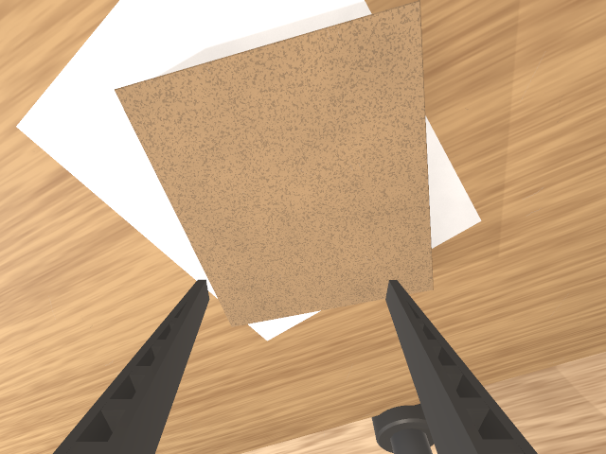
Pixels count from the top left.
> Is the surface at (334, 203) or the surface at (542, 267) nearer my end effector?
surface at (334, 203)
> The box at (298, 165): nearer than 30 centimetres to the end effector's fingertips? Reply YES or NO.
YES
> Q: in the gripper frame, how should the end effector translate to align with the surface at (153, 141)? Report lengths in cm. Digits only. Count left and up as positive.
(+10.3, +4.7)
